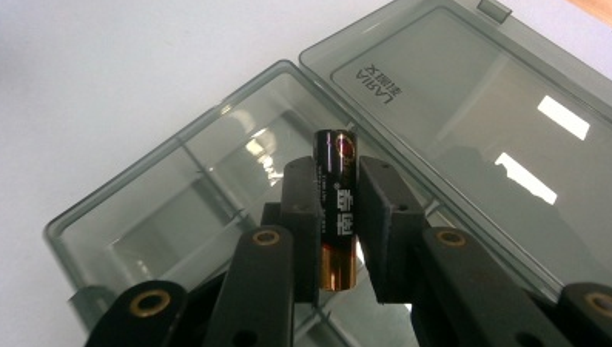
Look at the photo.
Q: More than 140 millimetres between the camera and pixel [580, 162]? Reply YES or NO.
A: YES
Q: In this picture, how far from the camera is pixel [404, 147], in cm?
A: 18.5 centimetres
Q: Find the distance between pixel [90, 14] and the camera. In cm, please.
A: 22.9 centimetres
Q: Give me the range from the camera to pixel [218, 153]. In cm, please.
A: 19.0 centimetres
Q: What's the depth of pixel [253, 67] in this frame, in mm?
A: 211 millimetres
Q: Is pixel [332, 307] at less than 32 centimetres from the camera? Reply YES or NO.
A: YES
